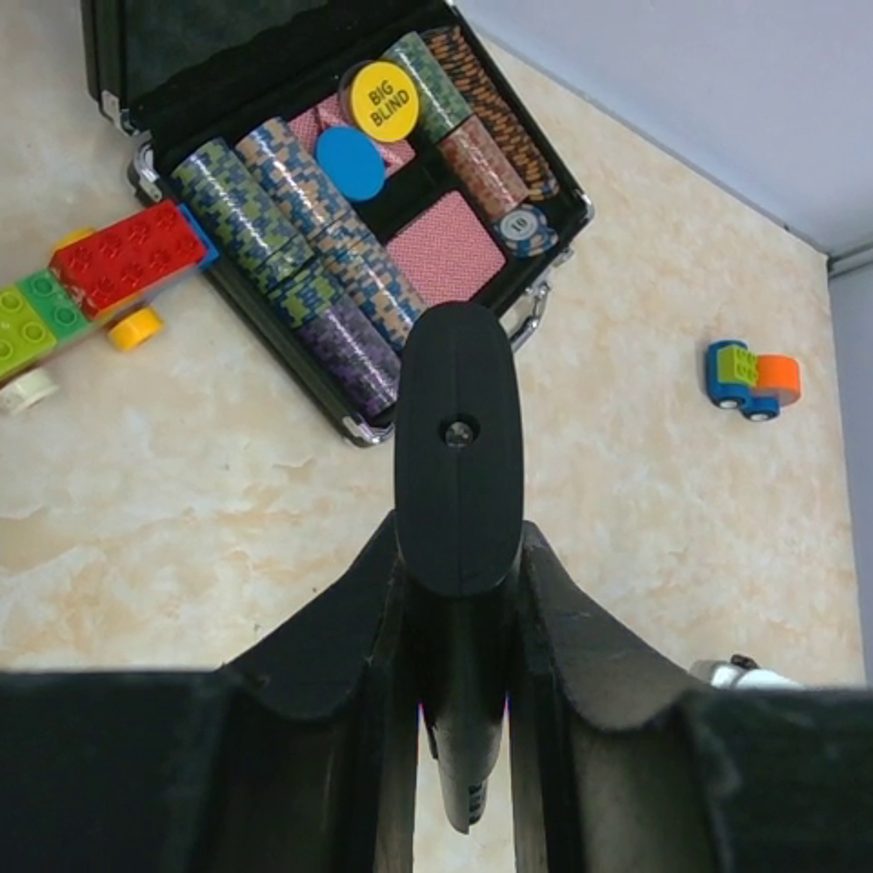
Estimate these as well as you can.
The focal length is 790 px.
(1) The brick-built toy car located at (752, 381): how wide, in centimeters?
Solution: Around 5.7 cm, I'd say.
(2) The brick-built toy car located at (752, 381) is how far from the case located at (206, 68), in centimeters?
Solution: Estimated: 52.2 cm.
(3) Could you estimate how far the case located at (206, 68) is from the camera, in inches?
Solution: The camera is 17.2 in from the case located at (206, 68).
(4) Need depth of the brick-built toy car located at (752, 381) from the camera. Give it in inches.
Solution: Close to 28.4 in.
